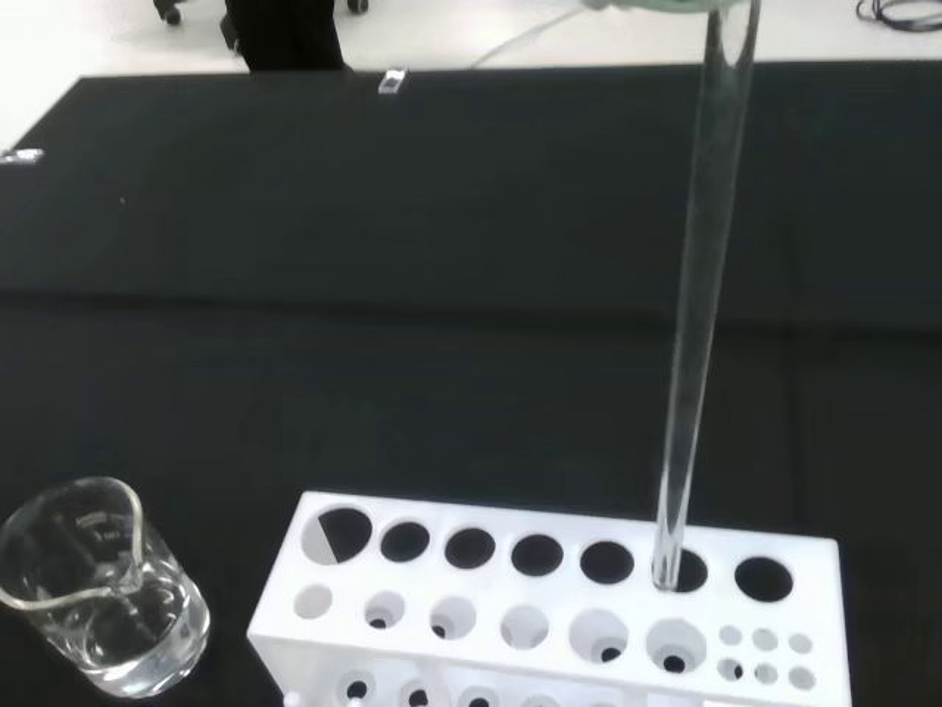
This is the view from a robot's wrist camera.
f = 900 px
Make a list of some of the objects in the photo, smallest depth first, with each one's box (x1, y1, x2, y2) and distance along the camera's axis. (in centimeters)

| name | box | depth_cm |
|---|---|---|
| white test tube rack | [249, 492, 851, 707] | 36.6 |
| glass beaker | [0, 477, 210, 698] | 44.8 |

